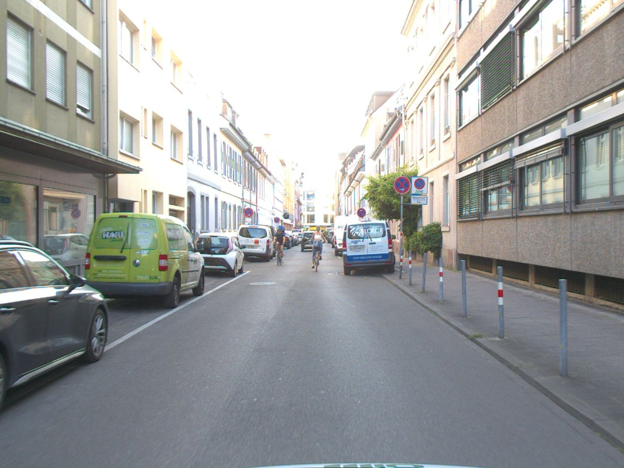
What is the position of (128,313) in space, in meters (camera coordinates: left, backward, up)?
(3.41, -11.89, -1.41)

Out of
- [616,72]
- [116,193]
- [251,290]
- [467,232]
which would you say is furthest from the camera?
[467,232]

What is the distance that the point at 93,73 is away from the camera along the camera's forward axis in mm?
18596

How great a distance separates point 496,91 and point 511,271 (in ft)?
15.8

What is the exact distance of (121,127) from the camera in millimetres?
20489

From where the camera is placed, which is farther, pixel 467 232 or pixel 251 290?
pixel 467 232

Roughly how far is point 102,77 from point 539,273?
44.9 ft

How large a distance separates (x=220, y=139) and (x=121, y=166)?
24456 mm

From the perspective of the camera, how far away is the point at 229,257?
71.9 ft

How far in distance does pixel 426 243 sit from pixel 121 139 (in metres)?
12.6

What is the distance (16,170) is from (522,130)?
455 inches

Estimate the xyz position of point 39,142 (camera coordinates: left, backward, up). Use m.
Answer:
(5.33, -12.59, 1.70)

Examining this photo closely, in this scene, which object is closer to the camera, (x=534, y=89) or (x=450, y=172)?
(x=534, y=89)

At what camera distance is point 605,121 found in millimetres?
10507

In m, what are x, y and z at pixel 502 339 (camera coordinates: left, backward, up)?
(-2.57, -8.39, -1.36)

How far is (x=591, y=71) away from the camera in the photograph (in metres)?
11.2

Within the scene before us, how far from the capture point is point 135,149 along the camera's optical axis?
71.9 feet

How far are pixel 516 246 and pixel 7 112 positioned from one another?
12.1 m

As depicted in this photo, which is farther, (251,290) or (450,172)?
(450,172)

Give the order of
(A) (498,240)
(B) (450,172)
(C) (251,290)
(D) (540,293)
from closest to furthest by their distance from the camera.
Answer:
(D) (540,293) < (C) (251,290) < (A) (498,240) < (B) (450,172)

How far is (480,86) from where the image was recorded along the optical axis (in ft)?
62.3

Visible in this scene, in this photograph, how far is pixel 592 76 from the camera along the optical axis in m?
11.2

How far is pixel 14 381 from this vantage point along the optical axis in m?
5.53
